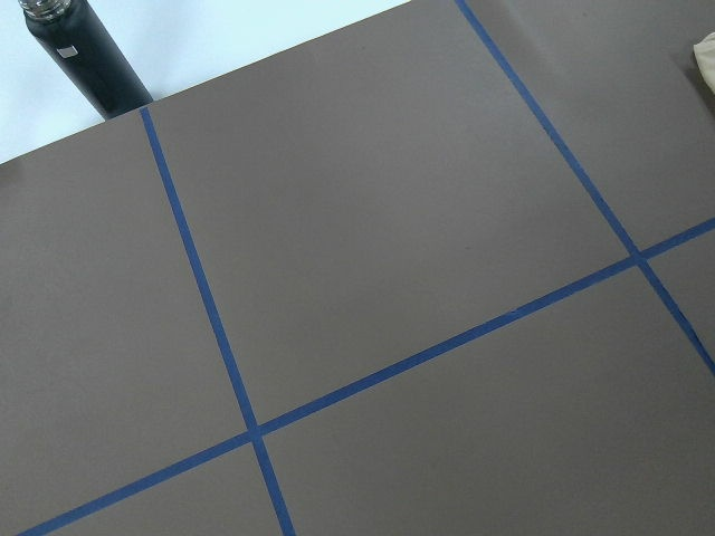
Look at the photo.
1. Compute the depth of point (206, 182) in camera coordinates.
Roughly 56.6cm
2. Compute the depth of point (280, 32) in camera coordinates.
Roughly 66.1cm
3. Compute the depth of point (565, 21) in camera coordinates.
Roughly 60.8cm
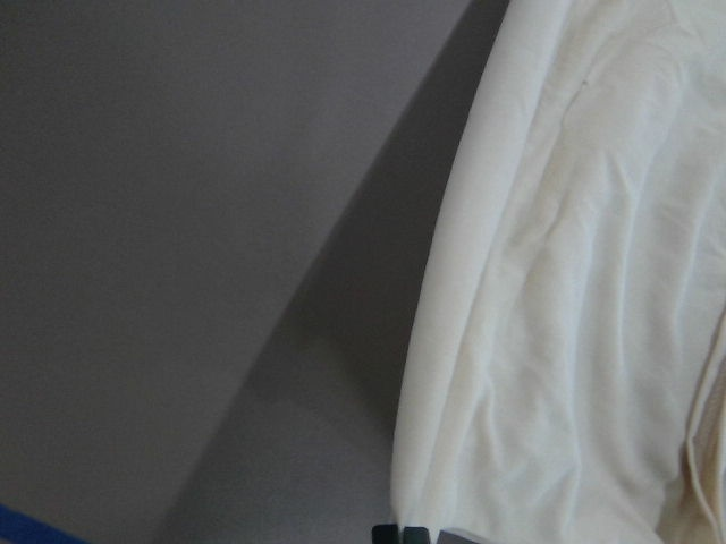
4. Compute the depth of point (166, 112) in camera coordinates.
Roughly 19.7cm
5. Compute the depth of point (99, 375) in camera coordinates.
Roughly 19.4cm
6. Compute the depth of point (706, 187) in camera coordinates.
Roughly 28.5cm
